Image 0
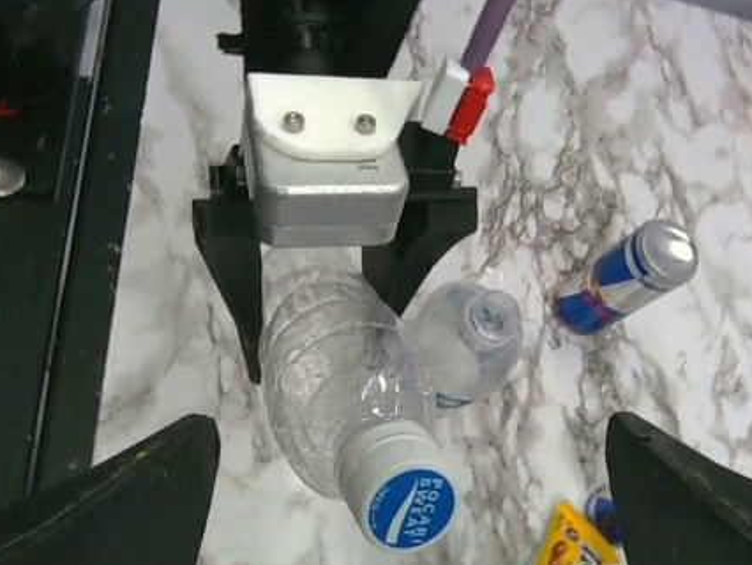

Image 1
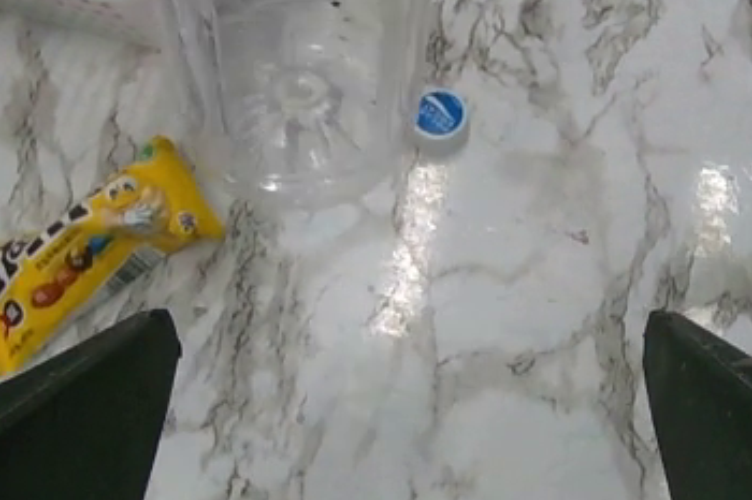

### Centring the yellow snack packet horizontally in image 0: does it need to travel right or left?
Left.

